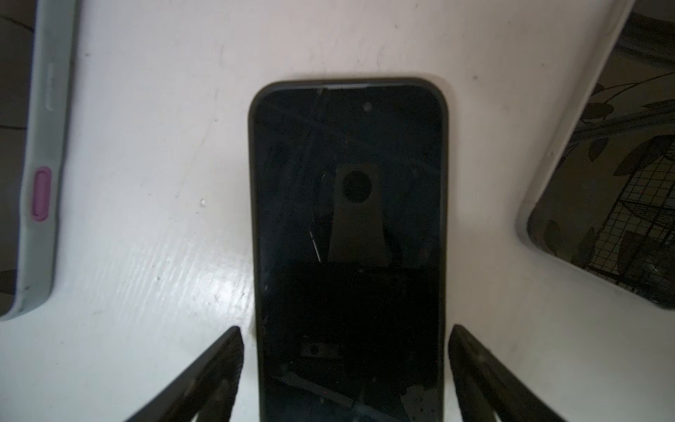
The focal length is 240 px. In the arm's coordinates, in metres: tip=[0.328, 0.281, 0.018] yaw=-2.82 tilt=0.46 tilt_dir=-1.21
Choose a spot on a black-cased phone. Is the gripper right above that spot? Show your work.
Black-cased phone: at (349, 219)
Going straight down, the gripper lands at: (343, 340)
Error right in the image ≈ 0.003 m
Error up in the image ≈ 0.046 m
Image right, in the arm's axes = (cos(yaw), sin(yaw)) = (cos(-2.82), sin(-2.82)) = (-0.949, -0.316)
Image up, in the arm's axes = (-sin(yaw), cos(yaw)) = (0.316, -0.949)
Move = error right × image right + error up × image up = 0.003 × (-0.949, -0.316) + 0.046 × (0.316, -0.949) = (0.012, -0.045) m
New position = tip + move = (0.328, 0.281) + (0.012, -0.045) = (0.340, 0.236) m
Length of the move = √(0.012² + (-0.045)²) = 0.047 m
Lined up (within 0.02 m)? 0.047 ≥ 0.02, so no
